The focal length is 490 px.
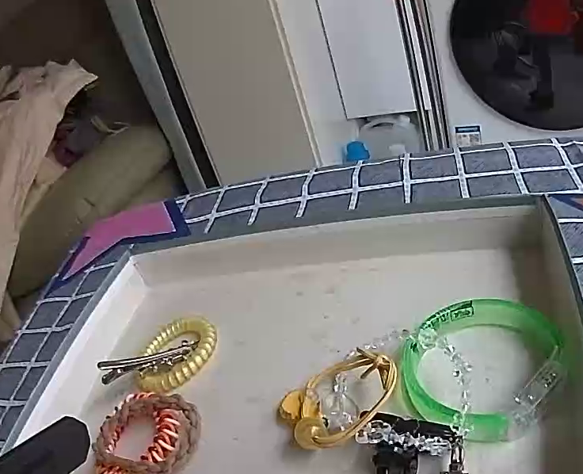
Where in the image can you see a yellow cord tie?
[333, 405]

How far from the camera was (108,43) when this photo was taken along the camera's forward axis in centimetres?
112.8

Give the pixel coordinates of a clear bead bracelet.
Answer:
[460,375]

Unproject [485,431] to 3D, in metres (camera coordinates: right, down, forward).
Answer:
(0.073, 0.073, 0.165)

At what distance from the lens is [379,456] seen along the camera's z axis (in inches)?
6.68

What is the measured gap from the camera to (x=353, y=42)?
1197mm

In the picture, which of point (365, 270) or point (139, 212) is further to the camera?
point (139, 212)

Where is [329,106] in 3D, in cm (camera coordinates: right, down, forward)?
(8.8, -33.8, 122.7)

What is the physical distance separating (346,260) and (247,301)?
67 millimetres

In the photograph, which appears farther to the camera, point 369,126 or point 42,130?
point 369,126

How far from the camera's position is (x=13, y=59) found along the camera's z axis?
4.426 feet

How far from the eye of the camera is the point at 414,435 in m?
0.17

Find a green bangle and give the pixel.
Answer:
(498, 311)

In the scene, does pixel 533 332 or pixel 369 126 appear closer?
pixel 533 332

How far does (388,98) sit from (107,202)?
0.76 m

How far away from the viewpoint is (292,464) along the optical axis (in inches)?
7.62

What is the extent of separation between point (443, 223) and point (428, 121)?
864 millimetres

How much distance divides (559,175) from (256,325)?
0.806ft

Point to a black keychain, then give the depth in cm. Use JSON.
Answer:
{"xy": [396, 469], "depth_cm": 16.6}

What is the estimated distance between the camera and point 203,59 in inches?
39.29

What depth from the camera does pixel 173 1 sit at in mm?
933
